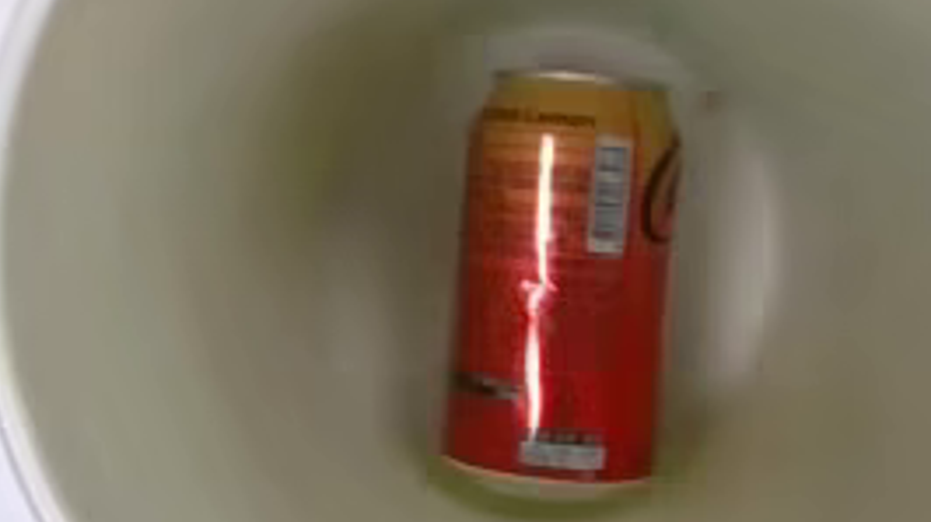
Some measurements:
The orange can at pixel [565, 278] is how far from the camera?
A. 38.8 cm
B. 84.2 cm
A
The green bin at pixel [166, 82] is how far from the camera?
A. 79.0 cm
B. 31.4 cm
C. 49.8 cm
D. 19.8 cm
B
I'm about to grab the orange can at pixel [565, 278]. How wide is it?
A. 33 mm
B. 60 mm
B
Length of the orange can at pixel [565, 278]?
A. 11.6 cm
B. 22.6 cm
A
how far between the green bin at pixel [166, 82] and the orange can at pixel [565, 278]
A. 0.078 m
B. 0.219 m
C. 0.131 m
C
